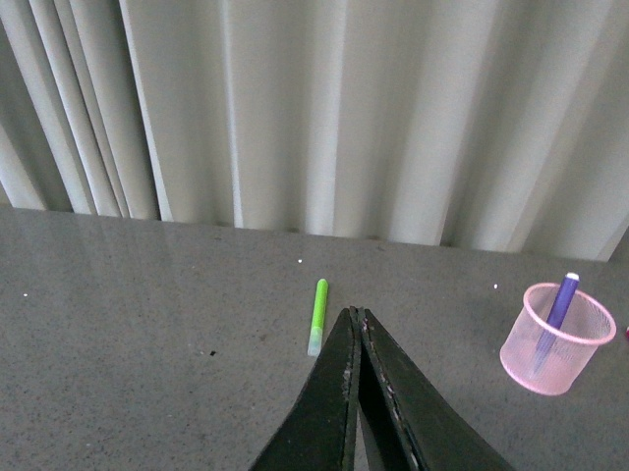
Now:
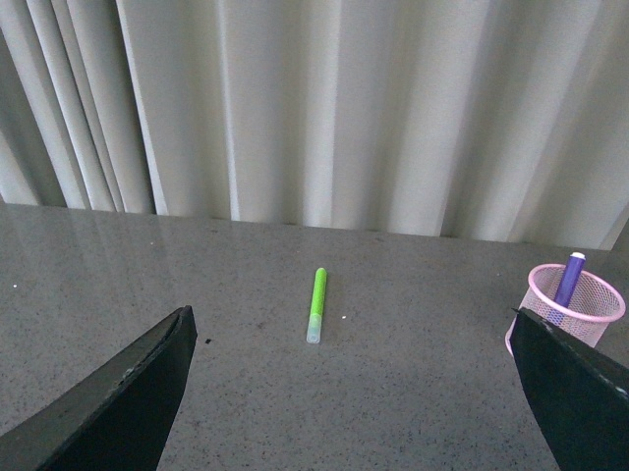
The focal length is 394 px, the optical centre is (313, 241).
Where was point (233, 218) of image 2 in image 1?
[236, 224]
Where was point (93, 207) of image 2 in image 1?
[99, 211]
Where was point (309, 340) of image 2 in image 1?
[309, 353]
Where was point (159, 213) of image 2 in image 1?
[164, 219]
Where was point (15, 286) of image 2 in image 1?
[25, 294]
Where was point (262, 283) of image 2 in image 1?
[265, 293]
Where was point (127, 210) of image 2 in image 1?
[132, 215]
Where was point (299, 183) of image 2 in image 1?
[302, 192]
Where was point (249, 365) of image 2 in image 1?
[252, 378]
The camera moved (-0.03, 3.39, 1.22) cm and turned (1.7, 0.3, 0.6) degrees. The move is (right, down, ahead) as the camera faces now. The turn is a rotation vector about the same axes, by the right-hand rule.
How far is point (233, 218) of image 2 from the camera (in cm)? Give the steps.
In image 1: (236, 224)
Lens distortion: small
Without the rotation = (236, 224) rotated by (-1.7, -0.3, -0.6) degrees = (234, 237)
Disparity in y = 237 - 218 = 19 px
Pixels from centre = 237 - 241 = -4 px
Depth = (focal length * move down - pixels from centre * move ahead) / disparity = (394 * 3.39 - (-4) * 1.22) / 19 = (1335.66 - (-4.88)) / 19 = 1340.54 / 19 = 70.6 cm
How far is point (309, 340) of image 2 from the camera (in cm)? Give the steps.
In image 1: (309, 353)
Lens distortion: small
Without the rotation = (309, 353) rotated by (-1.7, -0.3, -0.6) degrees = (308, 366)
Disparity in y = 366 - 340 = 26 px
Pixels from centre = 366 - 241 = 125 px
Depth = (focal length * move down - pixels from centre * move ahead) / disparity = (394 * 3.39 - 125 * 1.22) / 26 = (1335.66 - 152.5) / 26 = 1183.16 / 26 = 45.5 cm
